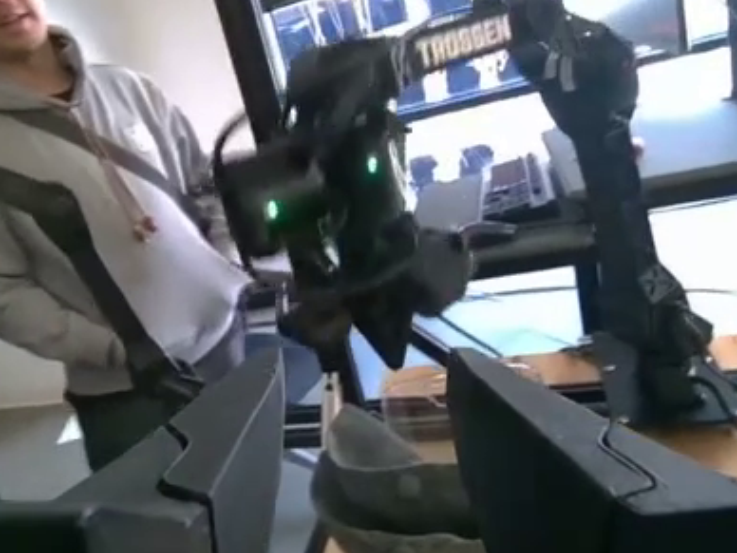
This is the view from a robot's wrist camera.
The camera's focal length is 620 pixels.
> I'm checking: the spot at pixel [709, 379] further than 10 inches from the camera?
Yes.
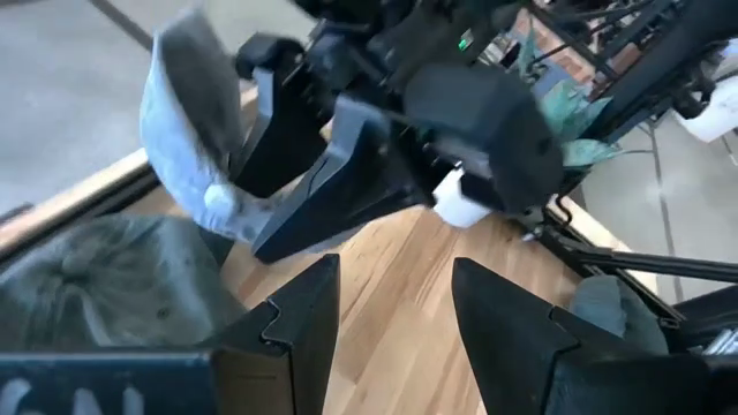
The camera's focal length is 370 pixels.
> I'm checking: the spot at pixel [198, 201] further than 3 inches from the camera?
Yes.
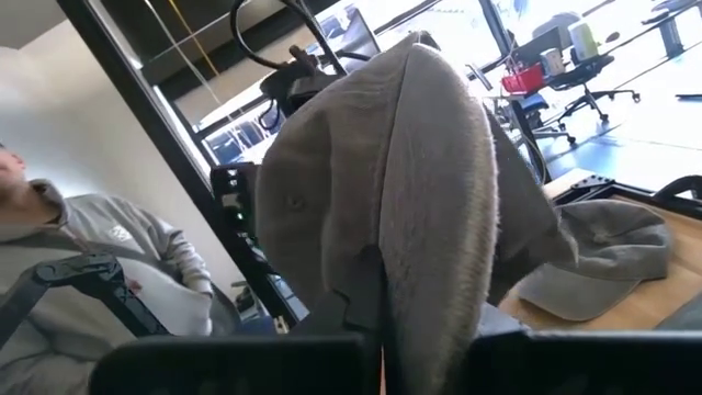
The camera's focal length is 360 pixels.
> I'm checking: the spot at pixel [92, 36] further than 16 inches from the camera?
Yes.
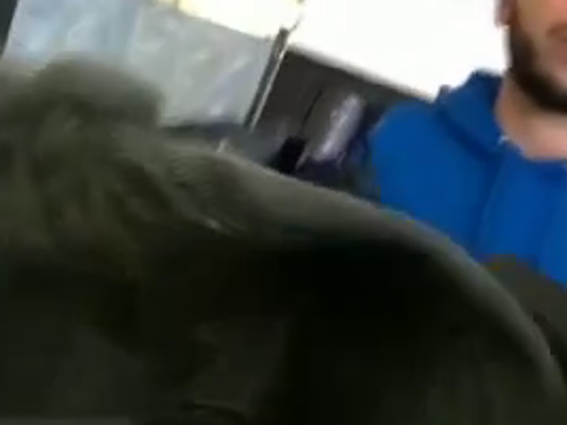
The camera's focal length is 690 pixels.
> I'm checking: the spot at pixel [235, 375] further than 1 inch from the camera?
Yes.
